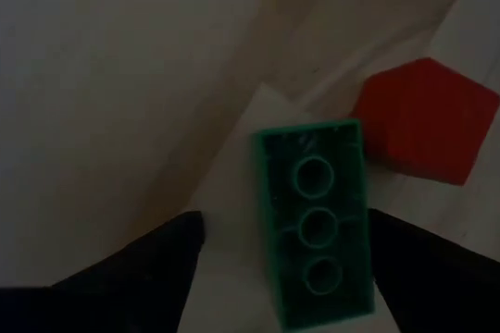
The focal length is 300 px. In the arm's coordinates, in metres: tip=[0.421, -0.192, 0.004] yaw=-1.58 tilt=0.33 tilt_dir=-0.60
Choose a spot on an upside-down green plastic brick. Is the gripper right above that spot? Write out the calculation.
Upside-down green plastic brick: pixel (315, 227)
Where the gripper would land: (282, 221)
Offset right in the image ≈ 0.004 m
Offset up in the image ≈ 0.003 m
Image right, in the arm's axes = (cos(yaw), sin(yaw)) = (cos(-1.58), sin(-1.58)) = (-0.009, -1.000)
Image up, in the arm's axes = (-sin(yaw), cos(yaw)) = (1.000, -0.009)
Move = offset right × image right + offset up × image up = 0.004 × (-0.009, -1.000) + 0.003 × (1.000, -0.009) = (0.003, -0.004) m
New position = tip + move = (0.421, -0.192) + (0.003, -0.004) = (0.424, -0.196) m
Distance to move = √(0.003² + (-0.004)²) = 0.005 m
Lined up (within 0.02 m)? 0.005 < 0.02, so yes
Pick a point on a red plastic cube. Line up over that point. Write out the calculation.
Red plastic cube: pixel (427, 117)
Where the gripper would land: (282, 221)
Offset right in the image ≈ 0.033 m
Offset up in the image ≈ 0.034 m
Image right, in the arm's axes = (cos(yaw), sin(yaw)) = (cos(-1.58), sin(-1.58)) = (-0.009, -1.000)
Image up, in the arm's axes = (-sin(yaw), cos(yaw)) = (1.000, -0.009)
Move = offset right × image right + offset up × image up = 0.033 × (-0.009, -1.000) + 0.034 × (1.000, -0.009) = (0.034, -0.033) m
New position = tip + move = (0.421, -0.192) + (0.034, -0.033) = (0.455, -0.225) m
Distance to move = √(0.034² + (-0.033)²) = 0.047 m
Lined up before the move (within 0.02 m)? 0.047 ≥ 0.02, so no
